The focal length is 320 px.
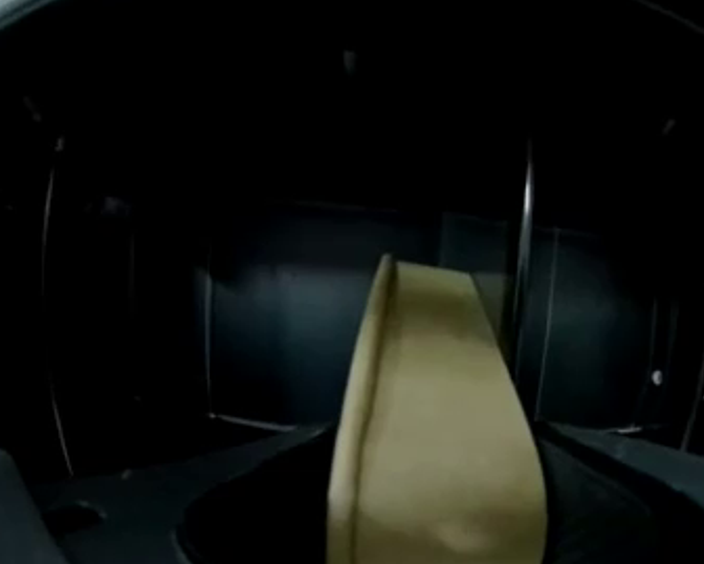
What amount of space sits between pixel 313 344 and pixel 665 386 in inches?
17.78

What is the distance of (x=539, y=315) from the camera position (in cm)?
30.2

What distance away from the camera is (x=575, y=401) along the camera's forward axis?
0.30m

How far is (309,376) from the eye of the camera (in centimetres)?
35.6

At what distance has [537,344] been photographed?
11.99 inches

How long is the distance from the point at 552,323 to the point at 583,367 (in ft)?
0.24

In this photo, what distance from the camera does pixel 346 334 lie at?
1.122 feet

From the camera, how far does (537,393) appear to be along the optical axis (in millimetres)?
309

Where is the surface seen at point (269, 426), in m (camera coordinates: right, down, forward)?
(-0.103, 0.170, 0.369)

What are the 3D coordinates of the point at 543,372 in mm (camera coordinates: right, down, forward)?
(212, 106, 306)

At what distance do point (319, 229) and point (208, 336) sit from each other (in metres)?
0.19

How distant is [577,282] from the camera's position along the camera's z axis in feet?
0.95

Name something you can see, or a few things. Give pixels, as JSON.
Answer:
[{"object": "tan container", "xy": [418, 521]}]

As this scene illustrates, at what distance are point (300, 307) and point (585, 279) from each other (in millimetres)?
320

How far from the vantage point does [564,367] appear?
0.986 ft
